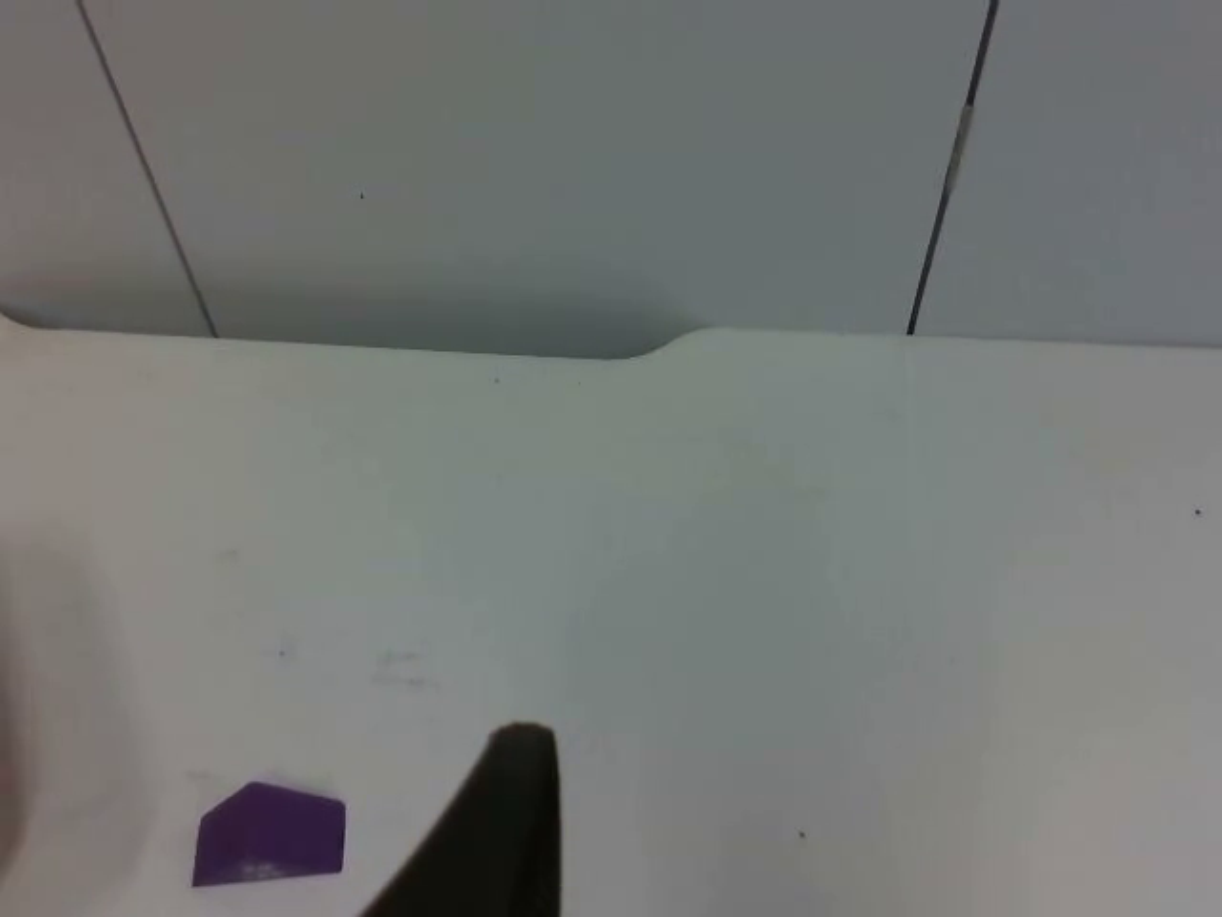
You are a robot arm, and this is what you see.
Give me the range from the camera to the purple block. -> Roughly 0.470 metres.
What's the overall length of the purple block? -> Roughly 0.058 metres.
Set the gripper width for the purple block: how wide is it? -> Roughly 0.037 metres.
